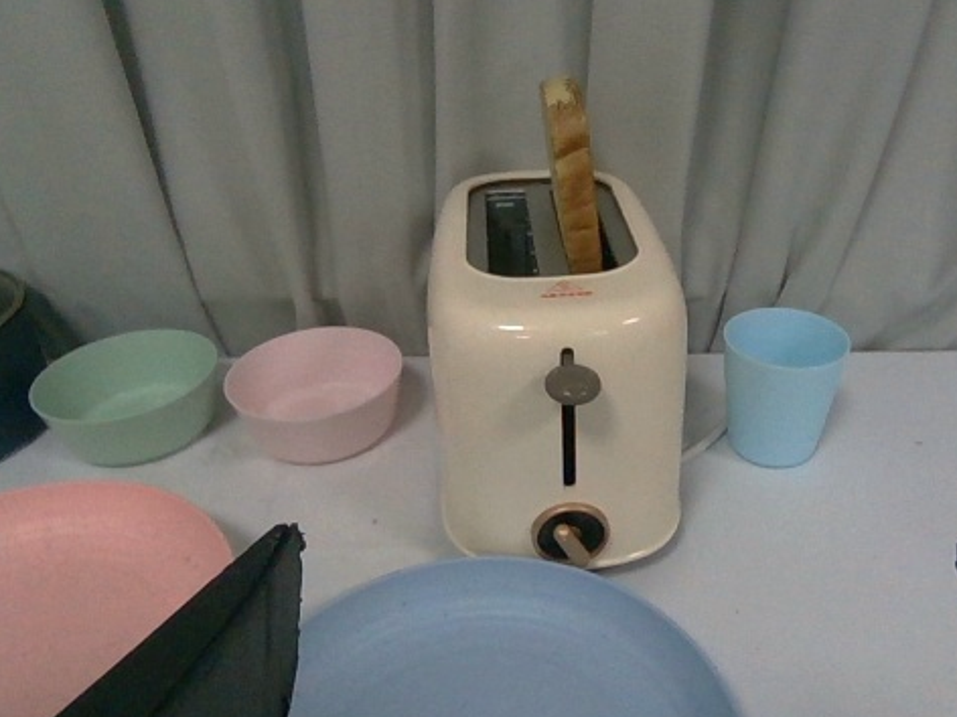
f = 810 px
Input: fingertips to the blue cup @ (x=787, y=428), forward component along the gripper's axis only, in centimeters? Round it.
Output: 33 cm more.
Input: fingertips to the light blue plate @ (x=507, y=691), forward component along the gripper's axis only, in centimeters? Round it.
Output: 17 cm more.
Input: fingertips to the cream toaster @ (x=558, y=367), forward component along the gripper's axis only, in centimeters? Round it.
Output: 23 cm more.
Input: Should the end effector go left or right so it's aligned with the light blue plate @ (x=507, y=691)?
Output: Pretty sure it's left.
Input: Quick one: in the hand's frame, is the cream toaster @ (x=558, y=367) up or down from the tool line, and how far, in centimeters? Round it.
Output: The gripper should go 12 cm down.
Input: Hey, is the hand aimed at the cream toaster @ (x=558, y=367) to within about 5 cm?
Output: no
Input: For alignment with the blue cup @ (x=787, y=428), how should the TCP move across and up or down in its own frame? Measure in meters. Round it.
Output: You'd move 0.15 m right and 0.22 m down.
